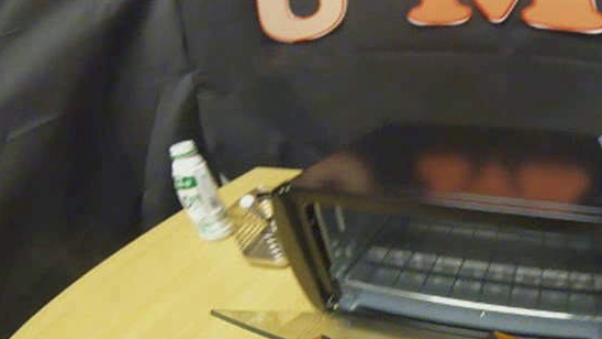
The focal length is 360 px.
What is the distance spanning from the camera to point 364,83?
0.730m

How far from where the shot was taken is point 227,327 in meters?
0.407

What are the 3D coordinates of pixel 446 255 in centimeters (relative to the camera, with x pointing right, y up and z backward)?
(16.4, -11.2, -37.4)

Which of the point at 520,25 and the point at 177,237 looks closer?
the point at 520,25

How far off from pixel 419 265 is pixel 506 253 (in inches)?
4.08

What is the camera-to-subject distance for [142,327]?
1.479 feet

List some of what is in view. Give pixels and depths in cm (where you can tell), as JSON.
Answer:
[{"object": "black toaster oven", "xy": [533, 178], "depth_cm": 22.5}, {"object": "small white bottle", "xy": [198, 189], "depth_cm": 58.5}, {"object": "wooden table", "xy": [137, 327], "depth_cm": 45.3}, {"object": "wire rack", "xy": [478, 272]}]

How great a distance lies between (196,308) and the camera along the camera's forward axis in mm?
461

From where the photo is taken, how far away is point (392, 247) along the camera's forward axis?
408 mm

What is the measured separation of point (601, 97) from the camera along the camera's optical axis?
1.465 ft

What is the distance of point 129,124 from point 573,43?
3.822 feet

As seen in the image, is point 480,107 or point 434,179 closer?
point 434,179

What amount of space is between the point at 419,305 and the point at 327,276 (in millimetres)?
99

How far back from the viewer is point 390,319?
31.5 centimetres

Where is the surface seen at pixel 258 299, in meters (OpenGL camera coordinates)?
(-0.063, -0.189, -0.441)

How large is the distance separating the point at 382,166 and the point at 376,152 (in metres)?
0.047

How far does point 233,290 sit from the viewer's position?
1.565ft
